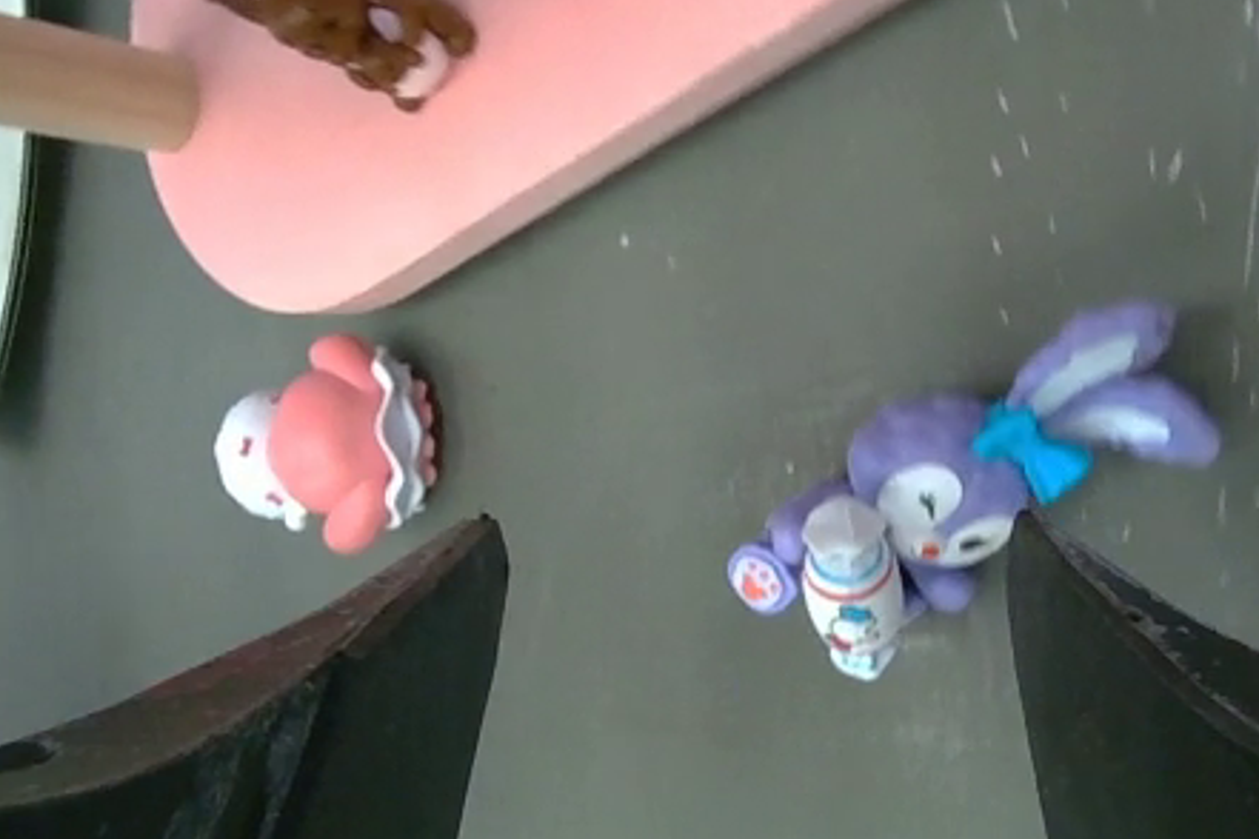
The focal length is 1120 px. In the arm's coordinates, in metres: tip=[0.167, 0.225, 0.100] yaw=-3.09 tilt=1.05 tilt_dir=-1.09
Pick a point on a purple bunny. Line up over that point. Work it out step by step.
Purple bunny: pixel (946, 466)
Going straight down, the gripper lands at: (962, 515)
Offset right in the picture ≈ -0.003 m
Offset up in the picture ≈ 0.009 m
Picture right, in the arm's axes = (cos(yaw), sin(yaw)) = (cos(-3.09), sin(-3.09)) = (-0.999, -0.052)
Picture up, in the arm's axes = (-sin(yaw), cos(yaw)) = (0.052, -0.999)
Move = offset right · picture right + offset up · picture up = -0.003 · (-0.999, -0.052) + 0.009 · (0.052, -0.999) = (0.003, -0.009) m
Goal = tip + move = (0.167, 0.225) + (0.003, -0.009) = (0.170, 0.216) m
Length of the move = √(0.003² + (-0.009)²) = 0.009 m
Lined up before moving (within 0.02 m)? 0.009 < 0.02, so yes
